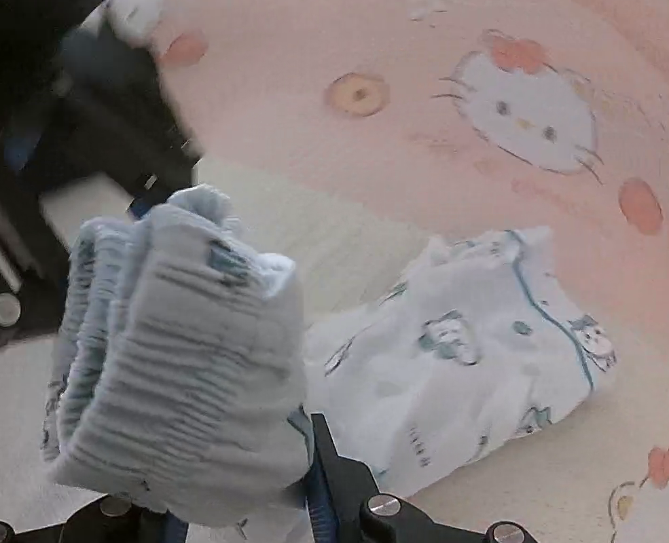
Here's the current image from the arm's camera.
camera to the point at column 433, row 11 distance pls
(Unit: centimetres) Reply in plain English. Looking through the camera, the point at column 433, row 11 is about 42.1 cm away.
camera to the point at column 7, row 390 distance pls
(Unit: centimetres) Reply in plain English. Looking through the camera, the point at column 7, row 390 is about 25.7 cm away.
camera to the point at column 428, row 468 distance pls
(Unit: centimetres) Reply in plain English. Looking through the camera, the point at column 428, row 468 is about 20.9 cm away.
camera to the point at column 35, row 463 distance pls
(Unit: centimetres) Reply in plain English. Looking through the camera, the point at column 35, row 463 is about 22.2 cm away.
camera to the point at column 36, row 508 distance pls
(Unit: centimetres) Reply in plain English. Looking through the camera, the point at column 36, row 508 is about 20.0 cm away.
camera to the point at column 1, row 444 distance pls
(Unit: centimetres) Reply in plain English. Looking through the camera, the point at column 1, row 444 is about 22.6 cm away.
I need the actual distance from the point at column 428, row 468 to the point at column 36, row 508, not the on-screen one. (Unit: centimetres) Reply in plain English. Going straight from the point at column 428, row 468 to the point at column 36, row 508 covers 26.4 cm.
